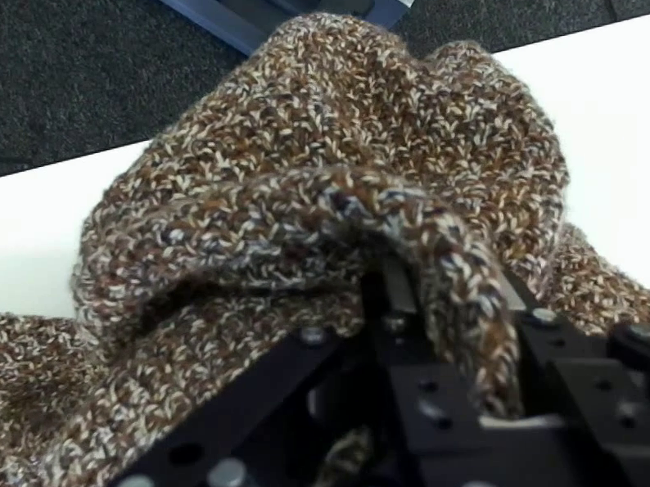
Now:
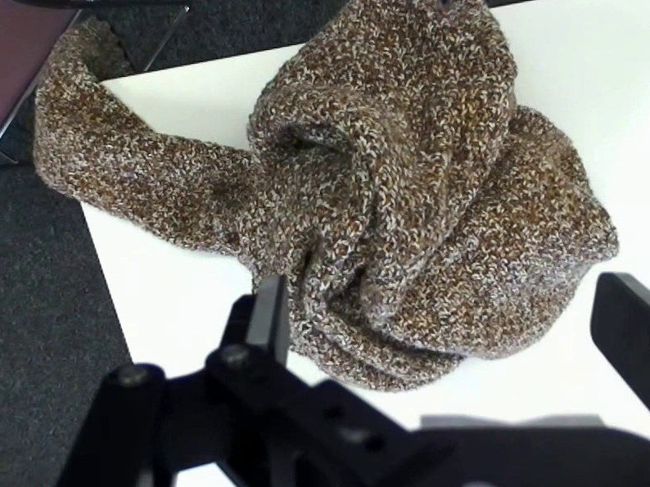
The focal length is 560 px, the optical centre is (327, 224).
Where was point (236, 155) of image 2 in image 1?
[48, 328]
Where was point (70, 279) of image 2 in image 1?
out of view
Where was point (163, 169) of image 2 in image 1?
out of view
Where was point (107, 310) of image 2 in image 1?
out of view
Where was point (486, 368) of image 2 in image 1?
out of view
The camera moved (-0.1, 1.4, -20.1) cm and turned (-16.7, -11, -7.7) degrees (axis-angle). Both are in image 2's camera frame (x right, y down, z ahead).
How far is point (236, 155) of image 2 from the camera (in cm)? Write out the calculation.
Match in image 1: (48, 328)
Lens distortion: small
With the camera's turn undone = (48, 328) rotated by (16.7, 11, 7.7) degrees = (173, 133)
Parallax in x = 173 - 236 = -63 px
Pixels from centre = 173 - 327 = -154 px
Depth = (focal length * move right - pixels from centre * move ahead) / parallax = (560 * (-0.1) - (-154) * (-20.1)) / (-63) = (-56 - 3095.4) / (-63) = -3151.4 / (-63) = 50.0 cm
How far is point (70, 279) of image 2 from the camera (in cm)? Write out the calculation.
Match in image 1: out of view, so can't triangulate
Estimated depth: about 138.8 cm
